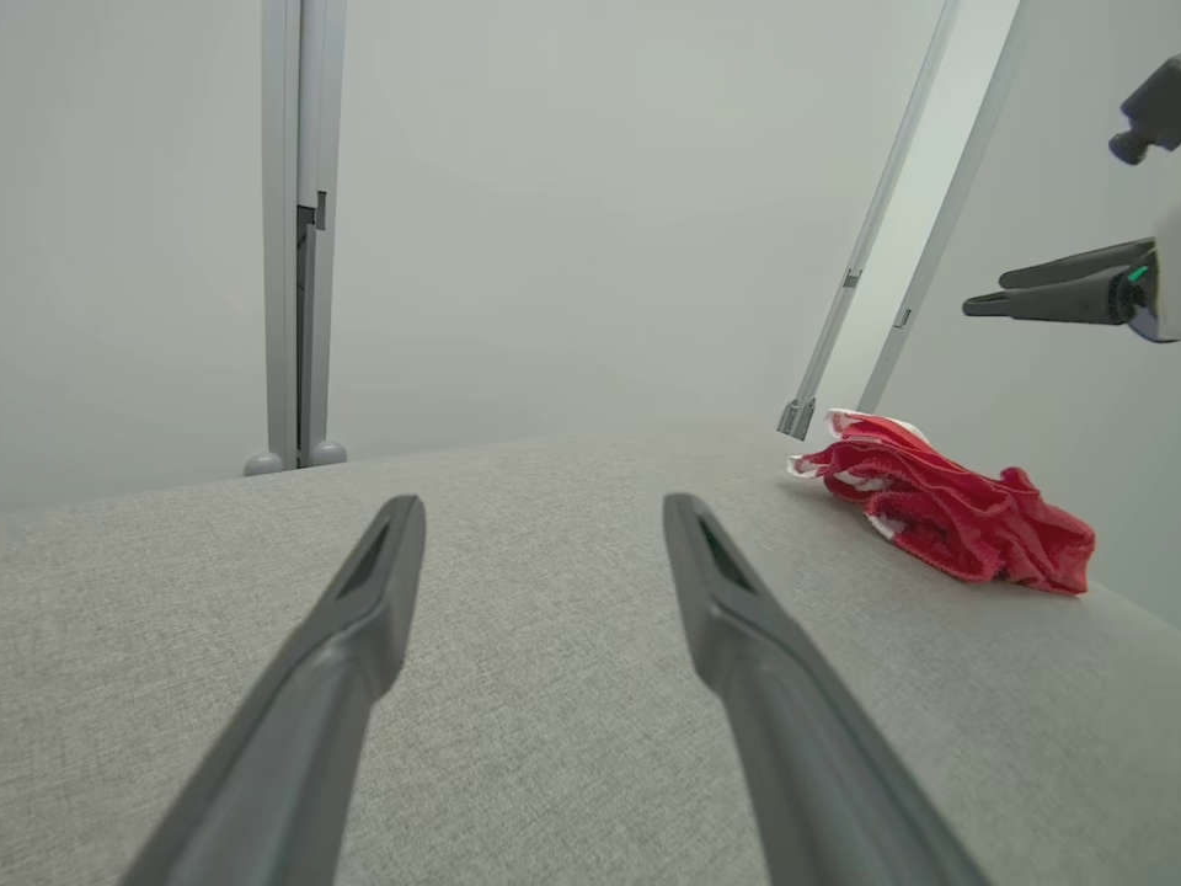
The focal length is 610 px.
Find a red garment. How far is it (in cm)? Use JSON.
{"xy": [976, 524], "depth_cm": 36.9}
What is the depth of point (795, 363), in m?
1.207
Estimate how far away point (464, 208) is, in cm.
65.0
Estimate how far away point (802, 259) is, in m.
1.060
